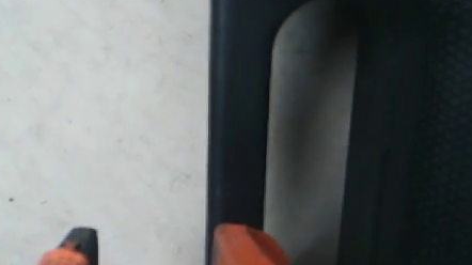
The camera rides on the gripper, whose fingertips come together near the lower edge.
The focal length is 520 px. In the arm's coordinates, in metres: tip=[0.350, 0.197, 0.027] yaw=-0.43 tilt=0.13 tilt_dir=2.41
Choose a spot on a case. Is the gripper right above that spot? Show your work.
Case: pixel (419, 50)
Where the gripper would land: (171, 199)
Error right in the image ≈ 0.047 m
Error up in the image ≈ 0.051 m
Image right, in the arm's axes = (cos(yaw), sin(yaw)) = (cos(-0.43), sin(-0.43)) = (0.909, -0.417)
Image up, in the arm's axes = (-sin(yaw), cos(yaw)) = (0.417, 0.909)
Move = error right * image right + error up * image up = 0.047 * (0.909, -0.417) + 0.051 * (0.417, 0.909) = (0.064, 0.027) m
Target = tip + move = (0.350, 0.197) + (0.064, 0.027) = (0.414, 0.224) m
Length of the move = sqrt(0.064^2 + 0.027^2) = 0.069 m
Lined up (within 0.02 m)? 0.069 >= 0.02, so no
